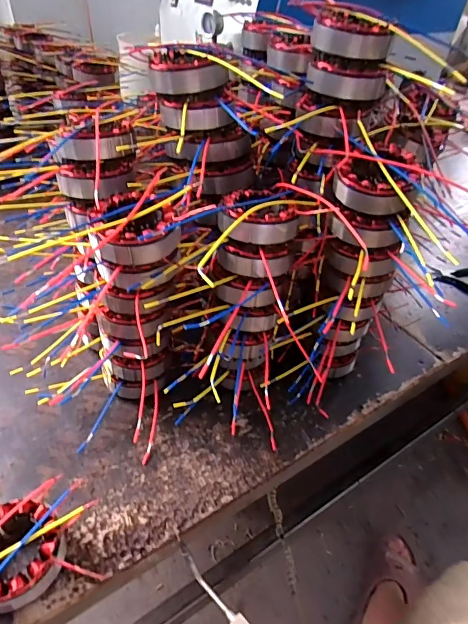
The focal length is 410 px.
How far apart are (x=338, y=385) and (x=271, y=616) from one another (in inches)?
22.51

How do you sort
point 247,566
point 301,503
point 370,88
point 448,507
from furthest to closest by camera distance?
point 448,507 → point 301,503 → point 247,566 → point 370,88

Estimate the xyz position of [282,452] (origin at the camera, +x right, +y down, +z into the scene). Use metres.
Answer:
(0.060, 0.174, 0.502)

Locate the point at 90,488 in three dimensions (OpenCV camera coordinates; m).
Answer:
(-0.158, 0.194, 0.447)

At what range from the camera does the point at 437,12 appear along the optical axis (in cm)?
99.3

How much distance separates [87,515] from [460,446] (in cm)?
102.3

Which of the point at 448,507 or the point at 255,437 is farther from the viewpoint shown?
the point at 448,507

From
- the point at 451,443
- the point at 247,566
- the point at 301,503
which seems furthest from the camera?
the point at 451,443

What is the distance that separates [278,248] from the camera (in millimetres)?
432

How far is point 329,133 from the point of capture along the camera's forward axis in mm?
461

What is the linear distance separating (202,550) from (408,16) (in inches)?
51.38

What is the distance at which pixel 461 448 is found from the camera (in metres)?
1.089

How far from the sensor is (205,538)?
908 millimetres

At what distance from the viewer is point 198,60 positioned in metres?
0.415

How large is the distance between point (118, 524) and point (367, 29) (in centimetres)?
57.1

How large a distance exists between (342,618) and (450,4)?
143.5 centimetres

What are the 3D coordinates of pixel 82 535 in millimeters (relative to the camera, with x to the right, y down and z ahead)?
(-153, 227, 412)

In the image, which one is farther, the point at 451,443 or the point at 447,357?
the point at 451,443

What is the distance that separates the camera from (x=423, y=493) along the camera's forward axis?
3.334 ft

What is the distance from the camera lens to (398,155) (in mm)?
440

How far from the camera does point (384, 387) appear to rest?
0.586 meters

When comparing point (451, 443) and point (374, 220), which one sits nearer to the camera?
point (374, 220)

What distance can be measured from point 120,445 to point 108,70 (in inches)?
28.54
